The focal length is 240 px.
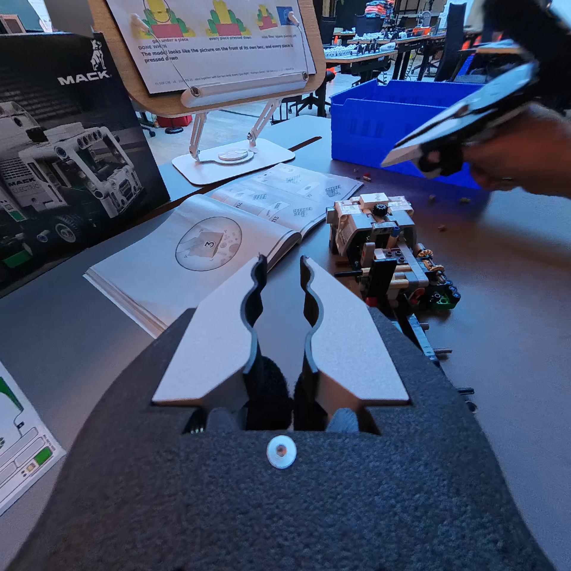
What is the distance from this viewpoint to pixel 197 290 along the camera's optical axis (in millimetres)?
251

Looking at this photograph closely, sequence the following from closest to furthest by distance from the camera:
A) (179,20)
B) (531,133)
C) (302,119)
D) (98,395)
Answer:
(98,395) → (531,133) → (179,20) → (302,119)

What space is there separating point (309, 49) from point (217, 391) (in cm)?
54.8

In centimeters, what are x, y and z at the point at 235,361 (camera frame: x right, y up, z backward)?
(-1.5, -2.3, -7.4)

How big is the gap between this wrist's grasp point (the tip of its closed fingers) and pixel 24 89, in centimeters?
30.2

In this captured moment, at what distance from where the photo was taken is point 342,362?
7.4cm

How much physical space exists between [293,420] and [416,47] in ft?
16.93

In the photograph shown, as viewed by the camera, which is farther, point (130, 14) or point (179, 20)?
point (179, 20)

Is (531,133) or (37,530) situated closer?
(37,530)

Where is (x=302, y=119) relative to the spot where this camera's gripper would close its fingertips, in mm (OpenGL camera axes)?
(48, 469, -546)

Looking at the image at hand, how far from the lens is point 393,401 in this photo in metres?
0.06

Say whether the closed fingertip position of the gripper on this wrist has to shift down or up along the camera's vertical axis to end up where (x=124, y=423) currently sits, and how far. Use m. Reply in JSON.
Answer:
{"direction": "down", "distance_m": 0.048}

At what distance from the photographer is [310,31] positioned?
15.84 inches

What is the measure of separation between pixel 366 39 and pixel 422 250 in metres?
4.33

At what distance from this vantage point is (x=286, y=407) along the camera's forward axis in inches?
6.83

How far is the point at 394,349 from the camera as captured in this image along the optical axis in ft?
0.26

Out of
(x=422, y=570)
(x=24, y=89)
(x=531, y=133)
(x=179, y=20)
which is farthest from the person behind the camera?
(x=179, y=20)

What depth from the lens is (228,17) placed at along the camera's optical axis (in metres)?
0.34

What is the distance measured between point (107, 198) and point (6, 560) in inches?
12.95

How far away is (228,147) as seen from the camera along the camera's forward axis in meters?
0.54

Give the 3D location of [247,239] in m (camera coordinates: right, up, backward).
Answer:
(-0.045, 0.055, -0.286)

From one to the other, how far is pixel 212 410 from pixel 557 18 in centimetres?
36.8

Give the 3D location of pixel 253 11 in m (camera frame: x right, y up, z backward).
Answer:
(-0.047, 0.401, -0.351)

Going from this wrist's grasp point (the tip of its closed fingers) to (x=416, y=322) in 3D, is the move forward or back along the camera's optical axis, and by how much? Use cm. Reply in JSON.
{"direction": "forward", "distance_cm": 4.1}

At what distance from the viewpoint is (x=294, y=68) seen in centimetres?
39.3

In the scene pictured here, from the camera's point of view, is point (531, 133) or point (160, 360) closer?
point (160, 360)

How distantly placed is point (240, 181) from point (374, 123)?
0.808ft
